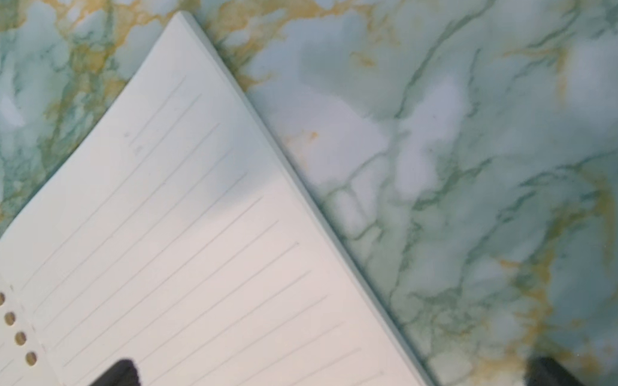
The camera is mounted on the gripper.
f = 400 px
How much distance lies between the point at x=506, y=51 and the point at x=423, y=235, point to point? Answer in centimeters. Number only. 4.6
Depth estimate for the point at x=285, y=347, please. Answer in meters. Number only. 0.128
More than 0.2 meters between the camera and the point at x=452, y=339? nope
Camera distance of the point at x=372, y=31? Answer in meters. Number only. 0.098
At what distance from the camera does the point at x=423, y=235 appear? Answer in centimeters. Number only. 10.4
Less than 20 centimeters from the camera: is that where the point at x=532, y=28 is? yep
